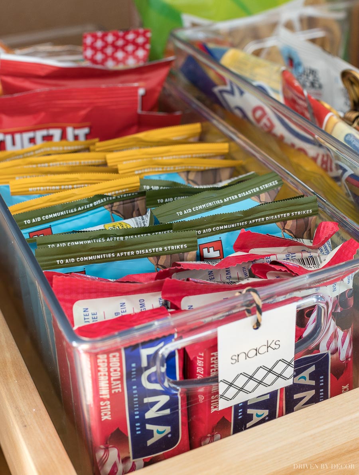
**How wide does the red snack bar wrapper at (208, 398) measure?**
About 62 mm.

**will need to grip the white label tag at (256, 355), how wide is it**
About 60 mm.

